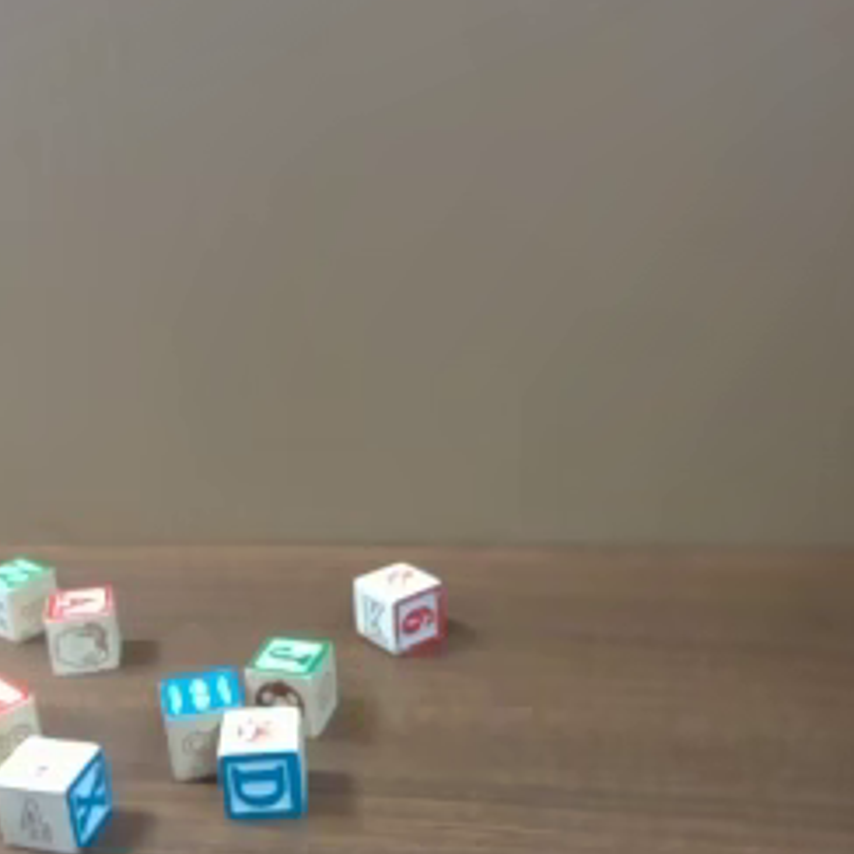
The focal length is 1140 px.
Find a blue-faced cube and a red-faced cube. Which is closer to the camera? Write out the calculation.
Blue-faced cube: at (260, 740), depth: about 41.0 cm
Red-faced cube: at (400, 593), depth: about 51.2 cm
Compare the depths: 41.0 < 51.2
Closer to the camera: blue-faced cube
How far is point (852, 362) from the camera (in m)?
0.56
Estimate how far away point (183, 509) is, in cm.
65.8
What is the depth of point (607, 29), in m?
0.52
